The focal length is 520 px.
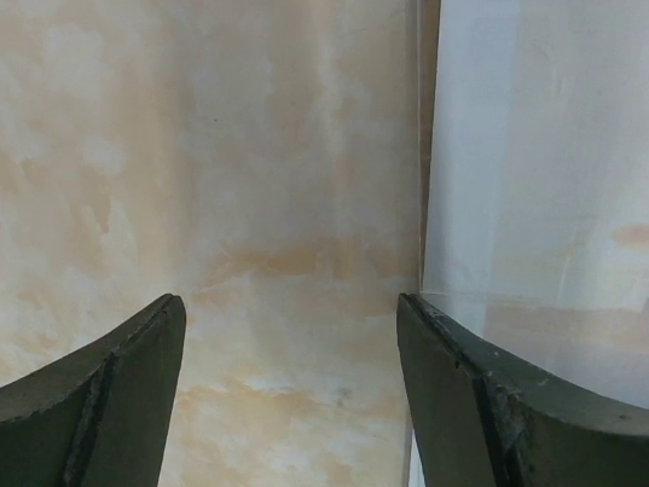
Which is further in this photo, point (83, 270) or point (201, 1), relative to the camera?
point (83, 270)

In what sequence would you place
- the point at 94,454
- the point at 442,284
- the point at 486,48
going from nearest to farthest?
1. the point at 94,454
2. the point at 486,48
3. the point at 442,284

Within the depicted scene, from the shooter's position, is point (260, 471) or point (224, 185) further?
point (260, 471)

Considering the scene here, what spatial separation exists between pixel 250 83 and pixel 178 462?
5.74 inches

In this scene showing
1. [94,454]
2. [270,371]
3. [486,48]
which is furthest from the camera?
[270,371]

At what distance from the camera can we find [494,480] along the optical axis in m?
0.08

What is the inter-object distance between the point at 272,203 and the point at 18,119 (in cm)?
9.7

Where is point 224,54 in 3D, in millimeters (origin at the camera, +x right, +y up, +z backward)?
(-28, 53, -145)

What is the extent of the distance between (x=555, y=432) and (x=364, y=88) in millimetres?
98

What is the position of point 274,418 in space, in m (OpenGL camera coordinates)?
(-0.017, -0.060, -0.179)

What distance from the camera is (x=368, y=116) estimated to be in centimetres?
13.9

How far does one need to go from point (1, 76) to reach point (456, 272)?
0.527 ft

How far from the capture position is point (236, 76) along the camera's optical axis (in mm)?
146

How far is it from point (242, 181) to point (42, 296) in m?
0.10

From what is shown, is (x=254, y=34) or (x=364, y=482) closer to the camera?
(x=254, y=34)

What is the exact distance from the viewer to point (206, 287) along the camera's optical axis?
17.1 centimetres

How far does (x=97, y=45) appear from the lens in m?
0.15

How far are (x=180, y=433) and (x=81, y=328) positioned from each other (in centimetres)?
5.5

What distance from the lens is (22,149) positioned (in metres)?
0.18

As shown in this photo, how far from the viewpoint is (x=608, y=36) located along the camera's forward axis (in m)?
0.12

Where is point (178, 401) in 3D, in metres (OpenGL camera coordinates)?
(-0.054, -0.059, -0.190)

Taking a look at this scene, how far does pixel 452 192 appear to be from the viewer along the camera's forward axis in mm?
139

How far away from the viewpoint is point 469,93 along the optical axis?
13.0 centimetres
